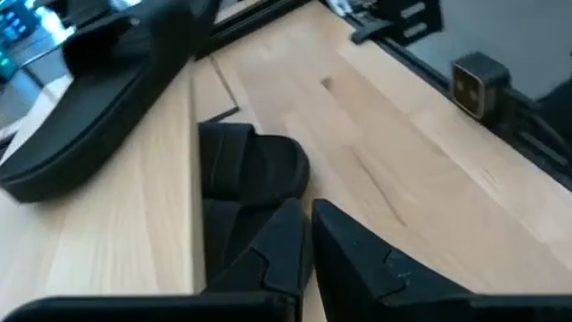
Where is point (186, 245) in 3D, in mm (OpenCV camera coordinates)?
(-49, 41, 188)

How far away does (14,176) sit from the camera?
237 mm

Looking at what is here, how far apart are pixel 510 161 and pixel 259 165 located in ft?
0.739

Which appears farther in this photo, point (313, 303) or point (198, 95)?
point (198, 95)

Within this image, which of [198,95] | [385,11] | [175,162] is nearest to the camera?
[175,162]

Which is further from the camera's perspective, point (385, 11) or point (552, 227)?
point (385, 11)

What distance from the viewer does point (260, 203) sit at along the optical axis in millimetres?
359

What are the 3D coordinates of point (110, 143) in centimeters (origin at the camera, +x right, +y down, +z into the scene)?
(-12.3, -1.3, 26.3)

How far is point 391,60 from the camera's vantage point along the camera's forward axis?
487 millimetres

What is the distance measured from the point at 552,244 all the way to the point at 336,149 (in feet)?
0.663

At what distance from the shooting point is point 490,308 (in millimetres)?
36

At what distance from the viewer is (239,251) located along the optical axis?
12.70 inches

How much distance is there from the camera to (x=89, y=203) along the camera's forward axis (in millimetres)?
242

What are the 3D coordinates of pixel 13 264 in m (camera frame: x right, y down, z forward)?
(-0.166, 0.063, 0.227)

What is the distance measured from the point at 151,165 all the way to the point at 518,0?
6.808ft

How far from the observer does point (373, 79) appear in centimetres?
47.2

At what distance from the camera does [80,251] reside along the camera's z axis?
0.212 m

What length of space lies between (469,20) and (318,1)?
143.0 cm

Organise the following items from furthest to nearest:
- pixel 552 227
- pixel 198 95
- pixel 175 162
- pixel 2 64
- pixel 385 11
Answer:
pixel 2 64, pixel 385 11, pixel 198 95, pixel 552 227, pixel 175 162

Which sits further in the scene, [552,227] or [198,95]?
[198,95]

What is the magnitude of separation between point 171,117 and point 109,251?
0.367 ft

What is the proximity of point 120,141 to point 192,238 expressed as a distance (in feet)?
0.390

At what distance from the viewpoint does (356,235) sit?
3.23 inches
